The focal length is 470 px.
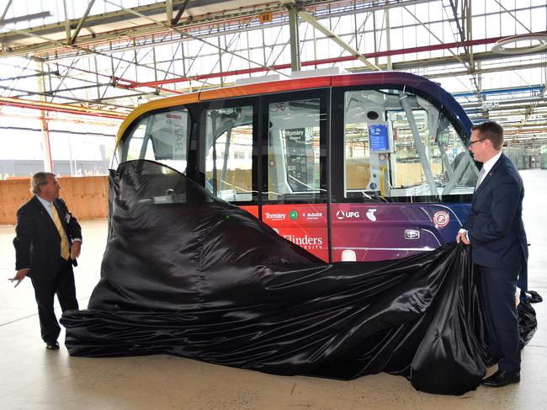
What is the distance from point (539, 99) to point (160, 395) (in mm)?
20562

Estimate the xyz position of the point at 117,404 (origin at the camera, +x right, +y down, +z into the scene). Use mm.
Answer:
(-1141, 1458, 3424)

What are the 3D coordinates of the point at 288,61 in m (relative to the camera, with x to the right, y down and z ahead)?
(0.81, -7.88, 25.81)

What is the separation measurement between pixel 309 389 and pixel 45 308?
2739mm

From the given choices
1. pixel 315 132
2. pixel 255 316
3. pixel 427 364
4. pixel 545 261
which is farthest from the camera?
pixel 545 261

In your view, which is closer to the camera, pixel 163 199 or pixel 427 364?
pixel 427 364

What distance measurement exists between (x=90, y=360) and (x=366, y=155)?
330 centimetres

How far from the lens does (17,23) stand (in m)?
12.2

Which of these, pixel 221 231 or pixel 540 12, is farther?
pixel 540 12

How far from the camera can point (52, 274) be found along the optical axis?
15.0 feet

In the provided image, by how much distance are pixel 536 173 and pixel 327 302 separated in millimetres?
51103

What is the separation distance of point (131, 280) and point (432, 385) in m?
2.61

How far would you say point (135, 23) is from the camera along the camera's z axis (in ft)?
33.4

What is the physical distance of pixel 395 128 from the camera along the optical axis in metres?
4.73

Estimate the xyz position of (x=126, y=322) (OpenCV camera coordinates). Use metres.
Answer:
(-1.30, 1.04, 4.15)

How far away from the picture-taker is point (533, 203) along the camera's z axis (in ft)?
55.7

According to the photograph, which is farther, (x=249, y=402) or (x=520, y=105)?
(x=520, y=105)

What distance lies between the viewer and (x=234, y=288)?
3.91 m

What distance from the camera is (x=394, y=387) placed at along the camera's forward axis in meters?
3.50

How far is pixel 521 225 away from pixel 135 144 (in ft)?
15.1

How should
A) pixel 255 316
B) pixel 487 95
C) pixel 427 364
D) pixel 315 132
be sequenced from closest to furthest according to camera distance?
pixel 427 364, pixel 255 316, pixel 315 132, pixel 487 95

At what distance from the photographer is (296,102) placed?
5.07 m

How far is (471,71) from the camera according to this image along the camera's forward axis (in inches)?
551
